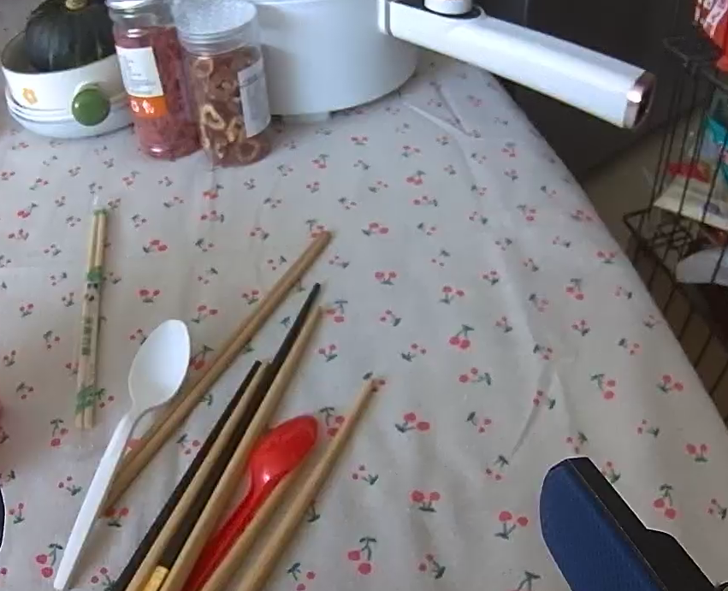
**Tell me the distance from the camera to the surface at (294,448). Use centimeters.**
30.2cm

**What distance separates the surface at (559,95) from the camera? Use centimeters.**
40.6cm

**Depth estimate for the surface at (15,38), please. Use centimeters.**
49.8cm

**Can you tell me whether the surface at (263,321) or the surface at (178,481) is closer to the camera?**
the surface at (178,481)

